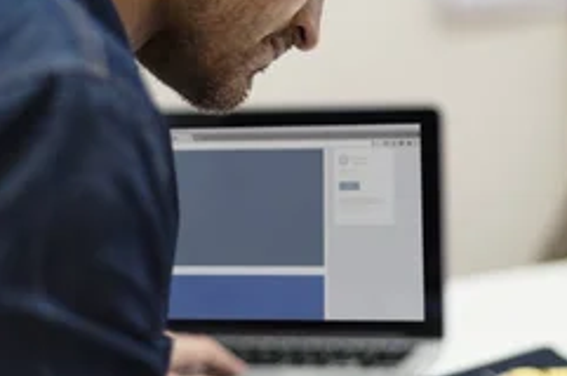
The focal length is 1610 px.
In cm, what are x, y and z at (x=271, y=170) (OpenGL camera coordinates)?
(-1, 2, -168)

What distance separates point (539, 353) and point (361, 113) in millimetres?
323

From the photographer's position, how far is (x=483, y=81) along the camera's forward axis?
12.3 feet

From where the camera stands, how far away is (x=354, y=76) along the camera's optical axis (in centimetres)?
355

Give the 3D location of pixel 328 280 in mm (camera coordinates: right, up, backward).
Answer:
(47, -97, -1681)

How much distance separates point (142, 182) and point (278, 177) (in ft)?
2.87

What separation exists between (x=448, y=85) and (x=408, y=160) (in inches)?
81.5

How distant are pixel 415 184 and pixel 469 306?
450mm

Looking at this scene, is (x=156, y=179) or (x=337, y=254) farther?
(x=337, y=254)

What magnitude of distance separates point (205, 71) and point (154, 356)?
12.7 inches

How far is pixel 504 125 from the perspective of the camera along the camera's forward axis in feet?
12.5

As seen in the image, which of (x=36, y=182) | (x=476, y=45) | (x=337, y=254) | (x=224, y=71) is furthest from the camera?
(x=476, y=45)

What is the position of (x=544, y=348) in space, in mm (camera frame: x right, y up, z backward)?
(281, -173, -1737)

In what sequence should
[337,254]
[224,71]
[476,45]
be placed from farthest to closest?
[476,45], [337,254], [224,71]

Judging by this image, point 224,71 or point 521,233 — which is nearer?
point 224,71

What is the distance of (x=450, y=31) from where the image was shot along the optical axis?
145 inches

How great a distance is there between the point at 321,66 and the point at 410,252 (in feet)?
6.10

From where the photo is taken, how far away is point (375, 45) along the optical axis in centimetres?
356

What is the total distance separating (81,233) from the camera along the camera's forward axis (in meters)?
0.78

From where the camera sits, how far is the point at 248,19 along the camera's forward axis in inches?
42.4

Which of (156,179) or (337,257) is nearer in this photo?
(156,179)

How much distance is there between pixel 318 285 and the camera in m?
1.68

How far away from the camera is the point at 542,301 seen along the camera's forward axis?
210cm
